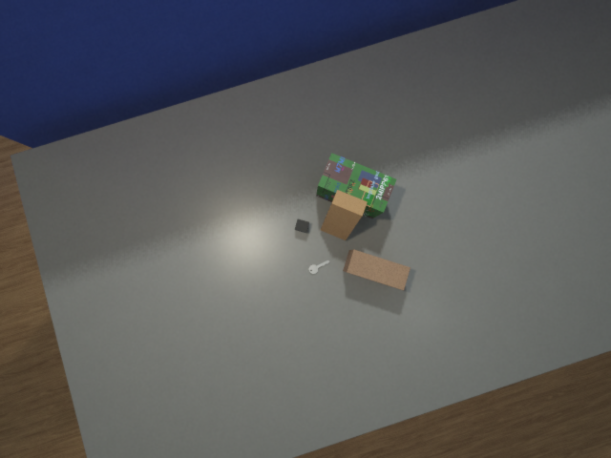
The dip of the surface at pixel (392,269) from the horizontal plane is 0°.
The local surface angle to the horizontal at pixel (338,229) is 71°.
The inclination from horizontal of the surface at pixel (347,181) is 0°.
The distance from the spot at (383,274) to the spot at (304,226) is 0.195 m.
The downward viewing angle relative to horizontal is 85°.
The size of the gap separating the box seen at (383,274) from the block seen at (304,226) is 0.103 m.
